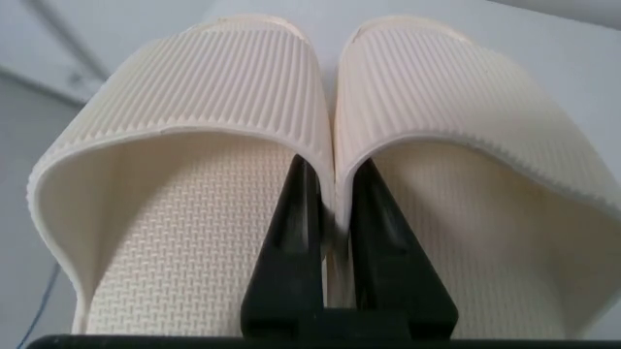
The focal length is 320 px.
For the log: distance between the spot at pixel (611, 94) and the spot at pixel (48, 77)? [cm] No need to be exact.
~108 cm

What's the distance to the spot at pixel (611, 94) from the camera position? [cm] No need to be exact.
~27 cm

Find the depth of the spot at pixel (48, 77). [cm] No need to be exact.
~80 cm

